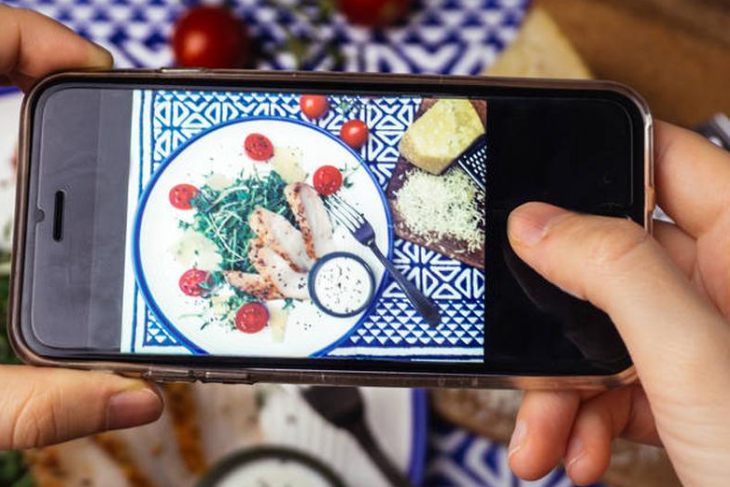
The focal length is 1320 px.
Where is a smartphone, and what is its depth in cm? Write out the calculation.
Position in the image: (315, 228)
Endpoints: (14, 228), (645, 223)
Size in the image = sqrt((645 - 14)^2 + (228 - 223)^2) = 631 px
True size: about 16.0 cm
Distance from the camera = focal length * true size / size in the image = 1320 * 16.0 / 631 = 33.5 cm
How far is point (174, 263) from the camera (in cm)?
33.2
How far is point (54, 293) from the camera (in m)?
0.33
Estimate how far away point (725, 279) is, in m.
0.35
